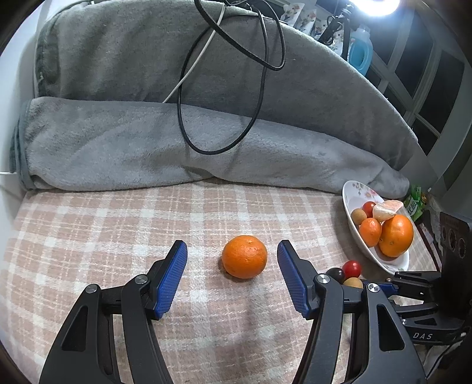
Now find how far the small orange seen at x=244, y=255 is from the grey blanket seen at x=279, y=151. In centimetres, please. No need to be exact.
Roughly 13 cm.
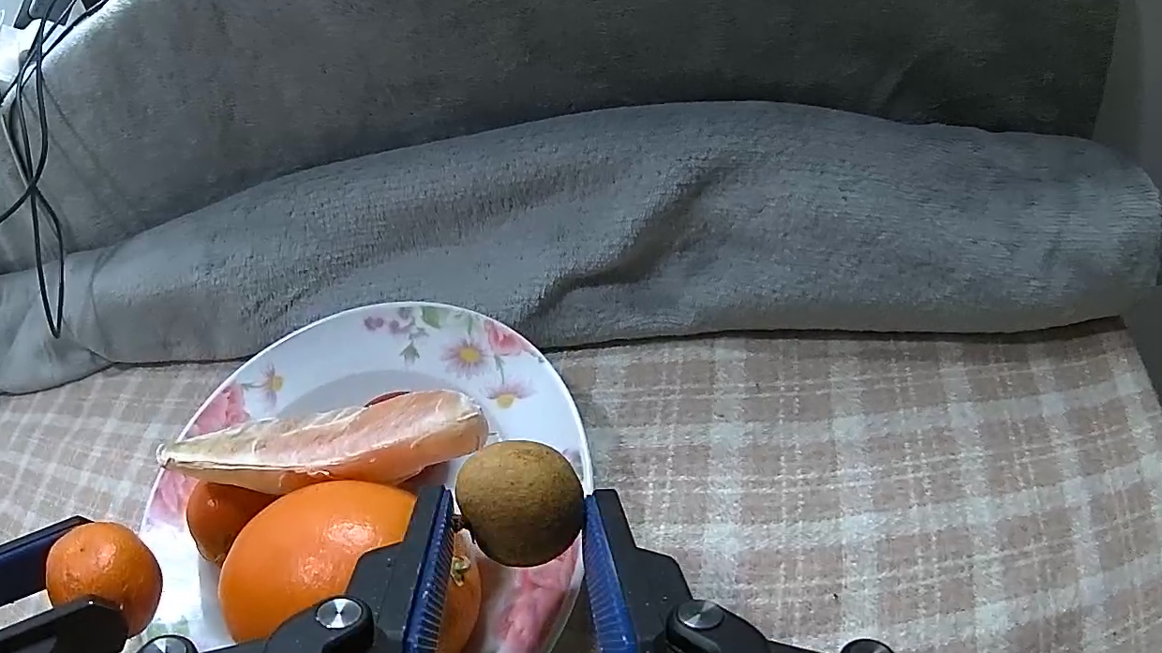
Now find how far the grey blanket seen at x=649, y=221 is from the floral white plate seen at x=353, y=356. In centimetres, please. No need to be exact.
Roughly 13 cm.
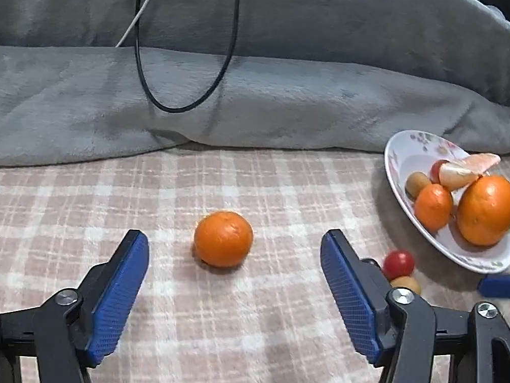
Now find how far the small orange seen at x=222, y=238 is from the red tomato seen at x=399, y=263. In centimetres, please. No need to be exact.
Roughly 13 cm.
